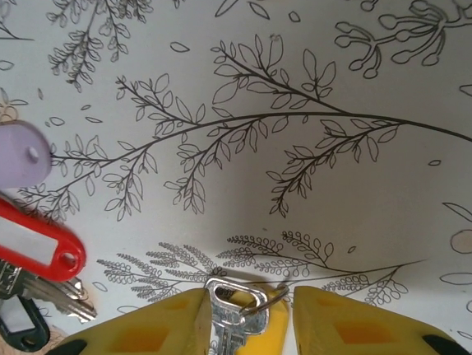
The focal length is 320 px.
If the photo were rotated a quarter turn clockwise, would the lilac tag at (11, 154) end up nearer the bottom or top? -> top
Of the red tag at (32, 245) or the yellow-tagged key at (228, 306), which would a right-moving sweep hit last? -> the yellow-tagged key
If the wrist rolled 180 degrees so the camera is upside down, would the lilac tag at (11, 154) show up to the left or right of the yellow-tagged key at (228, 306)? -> right
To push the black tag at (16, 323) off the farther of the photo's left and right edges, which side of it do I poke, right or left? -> left
